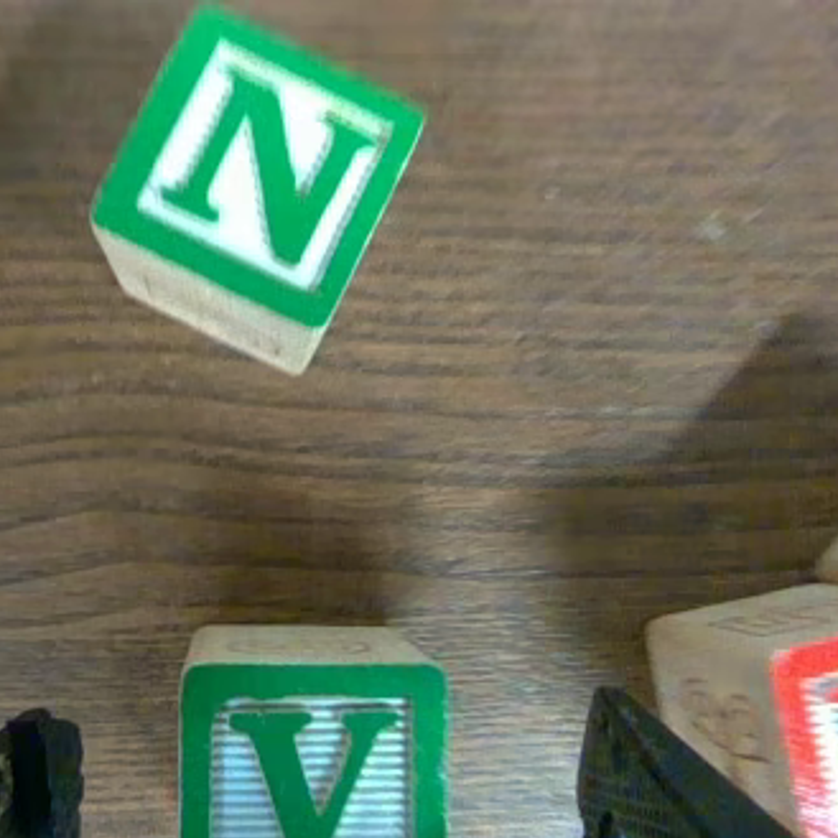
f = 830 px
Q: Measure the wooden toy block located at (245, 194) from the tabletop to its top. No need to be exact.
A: about 3cm
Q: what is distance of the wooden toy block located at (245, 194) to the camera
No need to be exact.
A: about 10cm
